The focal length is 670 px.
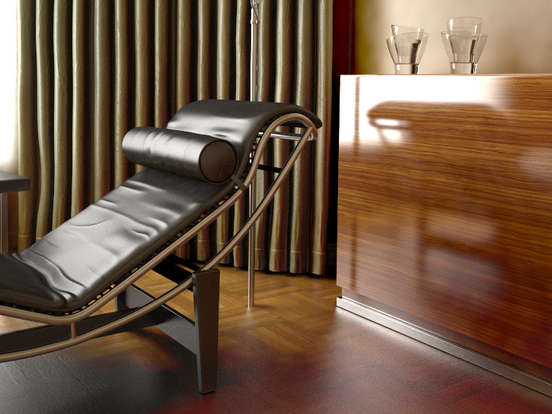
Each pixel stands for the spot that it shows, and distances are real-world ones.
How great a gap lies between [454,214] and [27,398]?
1330 mm

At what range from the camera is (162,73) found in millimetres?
3082

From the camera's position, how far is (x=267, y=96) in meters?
2.99

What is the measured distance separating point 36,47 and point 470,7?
1.98 metres

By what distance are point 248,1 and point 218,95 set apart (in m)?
0.45

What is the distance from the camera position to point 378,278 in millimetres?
2436

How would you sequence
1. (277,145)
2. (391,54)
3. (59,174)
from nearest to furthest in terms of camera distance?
(391,54) → (277,145) → (59,174)

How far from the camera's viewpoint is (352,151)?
2.48 meters

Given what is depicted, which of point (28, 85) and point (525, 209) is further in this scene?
point (28, 85)

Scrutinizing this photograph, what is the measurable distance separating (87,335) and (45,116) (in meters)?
1.74

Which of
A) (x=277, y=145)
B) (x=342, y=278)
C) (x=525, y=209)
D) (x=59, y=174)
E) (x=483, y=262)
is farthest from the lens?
(x=59, y=174)

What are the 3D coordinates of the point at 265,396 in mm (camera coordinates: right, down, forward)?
(-26, 514, 1925)

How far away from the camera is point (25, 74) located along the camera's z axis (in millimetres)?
3187

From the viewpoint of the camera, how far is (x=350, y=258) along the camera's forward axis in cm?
256

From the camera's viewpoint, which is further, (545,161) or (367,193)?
(367,193)

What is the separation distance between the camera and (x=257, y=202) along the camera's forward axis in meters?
3.07

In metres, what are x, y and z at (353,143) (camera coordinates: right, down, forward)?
(0.29, -0.23, 2.47)

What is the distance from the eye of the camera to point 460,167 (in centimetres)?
206

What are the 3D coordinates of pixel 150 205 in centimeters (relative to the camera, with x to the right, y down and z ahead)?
(-37, -1, 204)

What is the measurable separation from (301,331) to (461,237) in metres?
0.67

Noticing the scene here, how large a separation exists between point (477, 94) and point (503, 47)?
1.75 ft

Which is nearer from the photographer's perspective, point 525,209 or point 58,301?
point 58,301

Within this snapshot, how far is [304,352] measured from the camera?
7.30ft
